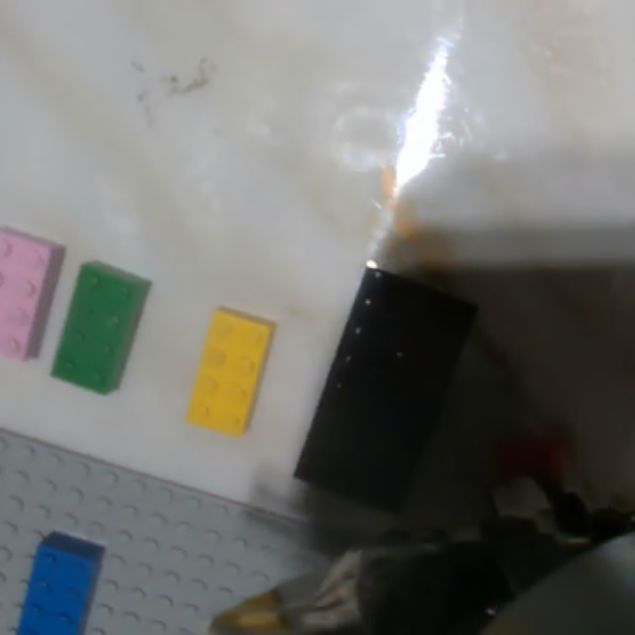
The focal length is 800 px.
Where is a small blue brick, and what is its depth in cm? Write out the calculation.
Location: (69, 556)
Edges: (29, 581), (90, 595)
Apparent size = √((90 - 29)² + (595 - 581)²) = 63 px
Actual size ≈ 1.7 cm
Distance = focal length × actual size / apparent size = 800 × 1.7 / 63 = 21.6 cm
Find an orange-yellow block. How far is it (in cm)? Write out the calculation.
Location: (239, 341)
Edges: (213, 430), (245, 314)
Apparent size = √((245 - 213)² + (430 - 314)²) = 120 px
Actual size ≈ 3.3 cm
Distance = focal length × actual size / apparent size = 800 × 3.3 / 120 = 22.0 cm
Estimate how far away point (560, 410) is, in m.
0.222
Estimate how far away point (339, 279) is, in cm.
21.6
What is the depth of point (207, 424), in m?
0.215
